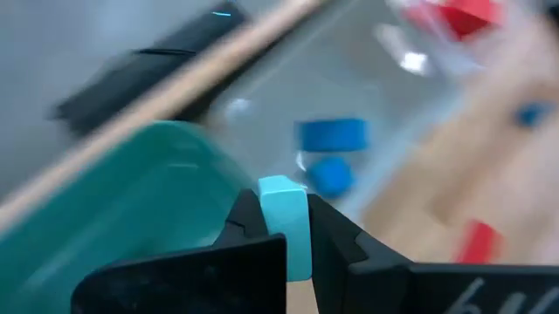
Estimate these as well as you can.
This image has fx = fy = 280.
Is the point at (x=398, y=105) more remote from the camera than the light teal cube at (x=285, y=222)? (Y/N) Y
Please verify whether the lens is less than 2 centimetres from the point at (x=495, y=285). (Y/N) N
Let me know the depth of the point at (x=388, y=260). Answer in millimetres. 63 millimetres from the camera.
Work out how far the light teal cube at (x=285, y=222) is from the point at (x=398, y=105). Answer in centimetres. About 26.5 centimetres apart.
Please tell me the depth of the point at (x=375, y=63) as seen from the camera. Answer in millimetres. Around 294 millimetres.
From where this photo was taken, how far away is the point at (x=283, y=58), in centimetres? Estimated at 29.2 centimetres.
